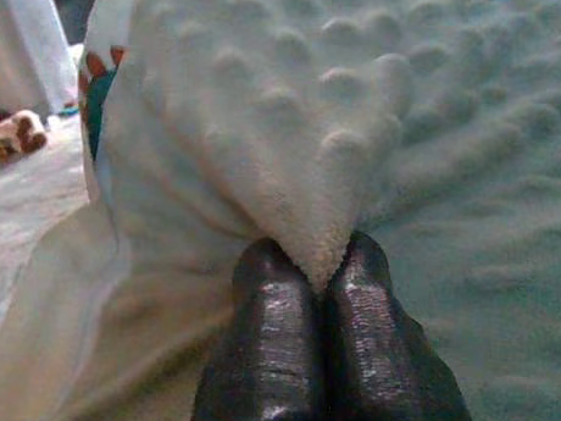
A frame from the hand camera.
Question: Tell me how far into the scene the surface at (477, 103) sits, measured from the camera. (Unit: centimeters)
Answer: 12.8

Question: Depth reading at the surface at (553, 183)? (Unit: centimeters)
Answer: 11.7

Question: Give me the depth of the surface at (107, 308). (Unit: centimeters)
Answer: 11.8

Question: The surface at (421, 151) is how far from the camera? (Unit: centimeters)
Answer: 11.5

Question: Estimate the distance from the camera to the surface at (129, 364). (Unit: centimeters)
Answer: 10.1

Question: Estimate the distance from the camera to the surface at (300, 71). (Unit: centimeters)
Answer: 11.3

Question: Distance of the surface at (464, 311) from camera < 5.4 cm? Reply YES or NO.
Answer: NO.

